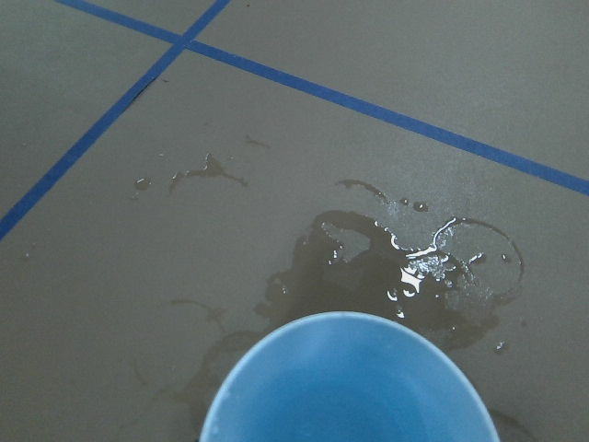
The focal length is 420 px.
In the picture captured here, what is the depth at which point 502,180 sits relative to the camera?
24.4cm

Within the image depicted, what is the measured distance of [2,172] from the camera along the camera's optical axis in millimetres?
251

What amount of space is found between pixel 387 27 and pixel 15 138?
263 mm

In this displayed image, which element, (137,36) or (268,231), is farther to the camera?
(137,36)

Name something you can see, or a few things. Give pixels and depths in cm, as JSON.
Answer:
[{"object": "wet puddle", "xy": [405, 268], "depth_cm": 21.8}]

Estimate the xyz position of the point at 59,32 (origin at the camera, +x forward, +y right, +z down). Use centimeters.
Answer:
(31.2, -17.4, -13.8)

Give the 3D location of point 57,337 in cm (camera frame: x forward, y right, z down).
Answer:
(20.2, -11.3, 5.6)

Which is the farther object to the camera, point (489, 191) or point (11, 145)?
point (11, 145)

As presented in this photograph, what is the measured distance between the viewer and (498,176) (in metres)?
0.245

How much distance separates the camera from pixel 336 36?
306mm

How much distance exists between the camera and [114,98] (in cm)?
27.9

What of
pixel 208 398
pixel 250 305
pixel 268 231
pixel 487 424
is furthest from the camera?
pixel 268 231

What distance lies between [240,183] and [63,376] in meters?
0.129

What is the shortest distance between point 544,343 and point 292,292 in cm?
12.1

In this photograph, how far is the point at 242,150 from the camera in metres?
0.257

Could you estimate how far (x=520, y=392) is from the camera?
0.189 meters

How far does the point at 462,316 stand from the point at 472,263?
0.029 metres

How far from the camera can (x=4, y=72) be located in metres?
0.293
